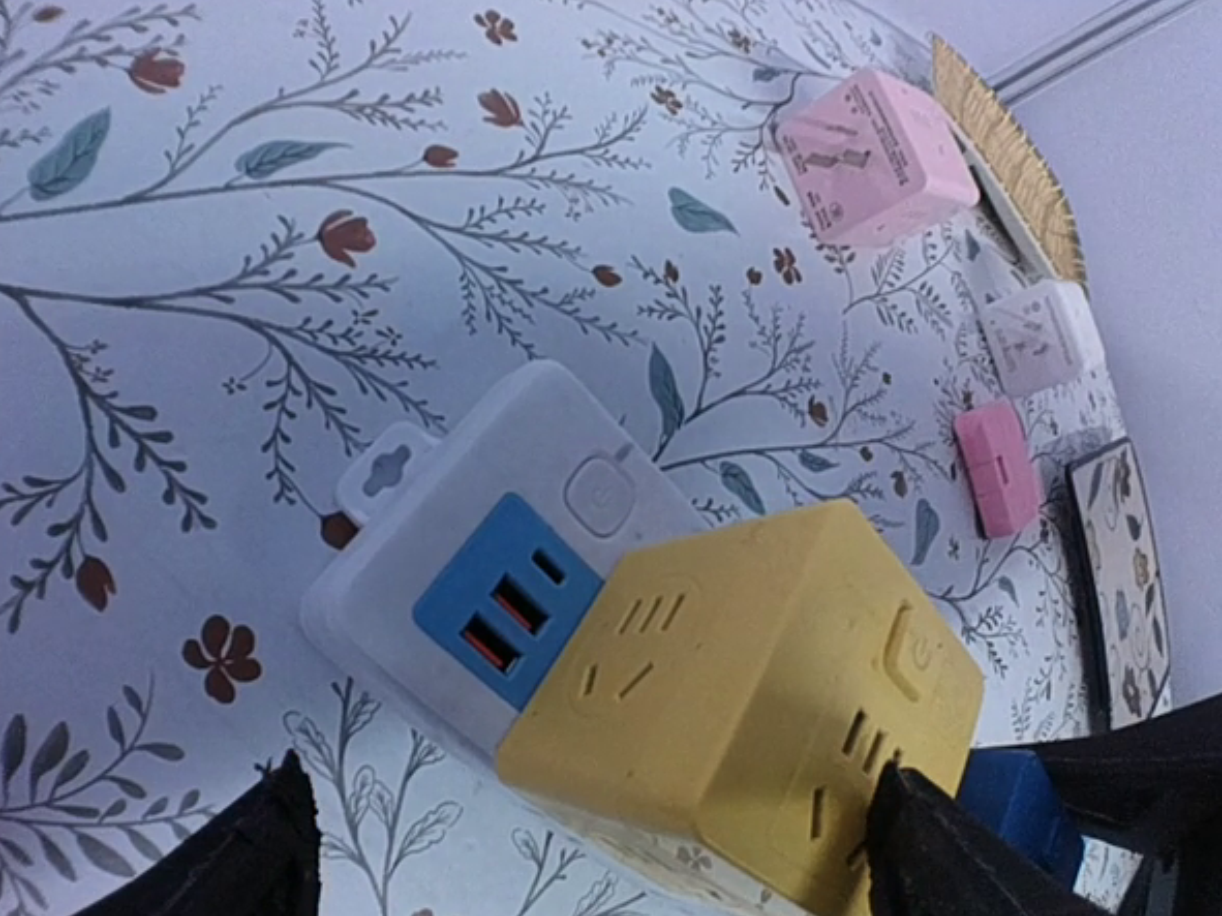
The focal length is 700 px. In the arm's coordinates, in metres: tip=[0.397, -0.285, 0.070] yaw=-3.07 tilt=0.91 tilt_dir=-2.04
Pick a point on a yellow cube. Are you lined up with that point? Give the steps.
Yellow cube: pixel (732, 695)
Spot straight below the gripper: (593, 815)
Offset right in the image ≈ 0.010 m
Offset up in the image ≈ 0.018 m
Image right, in the arm's axes = (cos(yaw), sin(yaw)) = (cos(-3.07), sin(-3.07)) = (-0.997, -0.072)
Image up, in the arm's axes = (-sin(yaw), cos(yaw)) = (0.072, -0.997)
Move = offset right * image right + offset up * image up = 0.010 * (-0.997, -0.072) + 0.018 * (0.072, -0.997) = (-0.009, -0.019) m
Goal = tip + move = (0.397, -0.285) + (-0.009, -0.019) = (0.388, -0.304) m
Distance to move = sqrt((-0.009)^2 + (-0.019)^2) = 0.021 m
Lined up (within 0.02 m)? 0.021 >= 0.02, so no
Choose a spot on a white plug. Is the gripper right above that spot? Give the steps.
White plug: pixel (439, 515)
Spot straight below the gripper: (593, 815)
Offset right in the image ≈ -0.014 m
Offset up in the image ≈ 0.049 m
Image right, in the arm's axes = (cos(yaw), sin(yaw)) = (cos(-3.07), sin(-3.07)) = (-0.997, -0.072)
Image up, in the arm's axes = (-sin(yaw), cos(yaw)) = (0.072, -0.997)
Move = offset right * image right + offset up * image up = -0.014 * (-0.997, -0.072) + 0.049 * (0.072, -0.997) = (0.017, -0.048) m
Goal = tip + move = (0.397, -0.285) + (0.017, -0.048) = (0.414, -0.333) m
Distance to move = sqrt(0.017^2 + (-0.048)^2) = 0.051 m
Lined up (within 0.02 m)? 0.051 >= 0.02, so no
